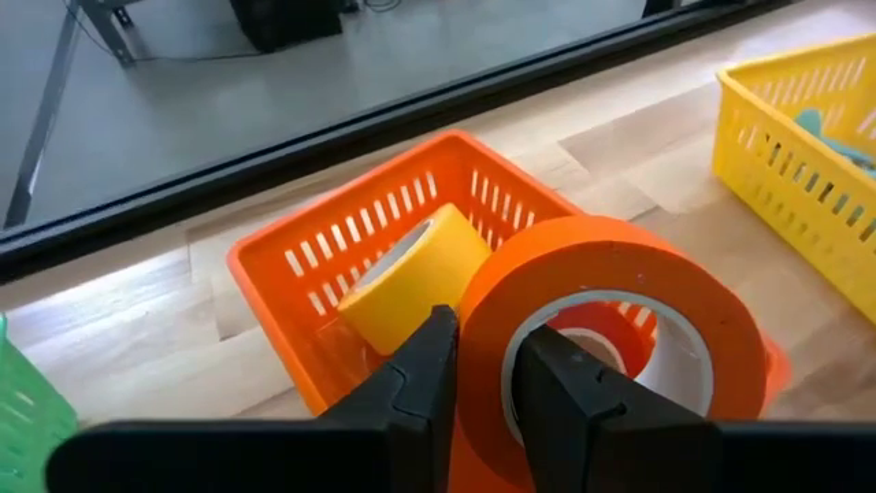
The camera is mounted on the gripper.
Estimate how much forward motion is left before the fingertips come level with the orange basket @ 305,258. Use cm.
7.7
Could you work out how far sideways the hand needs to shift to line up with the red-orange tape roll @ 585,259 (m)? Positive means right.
0.017
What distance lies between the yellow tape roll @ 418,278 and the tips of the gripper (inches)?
2.0
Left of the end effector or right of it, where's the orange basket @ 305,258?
left
